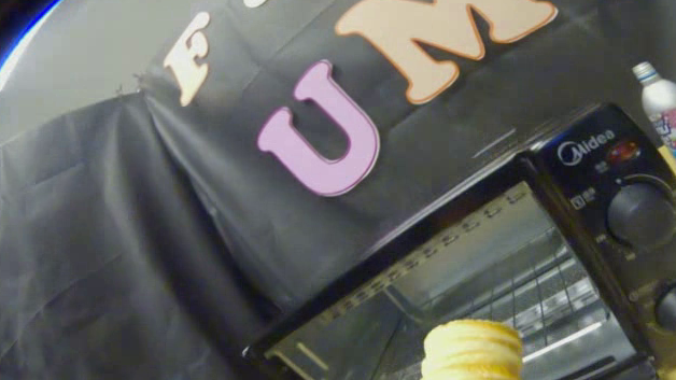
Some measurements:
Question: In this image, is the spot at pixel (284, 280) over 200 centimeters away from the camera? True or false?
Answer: false

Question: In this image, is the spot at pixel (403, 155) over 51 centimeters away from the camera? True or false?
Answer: true

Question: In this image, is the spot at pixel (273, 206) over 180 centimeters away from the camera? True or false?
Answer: false

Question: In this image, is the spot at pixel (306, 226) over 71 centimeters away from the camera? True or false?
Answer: true

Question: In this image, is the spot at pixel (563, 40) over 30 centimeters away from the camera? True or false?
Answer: true

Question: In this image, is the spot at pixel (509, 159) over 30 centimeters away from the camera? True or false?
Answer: false

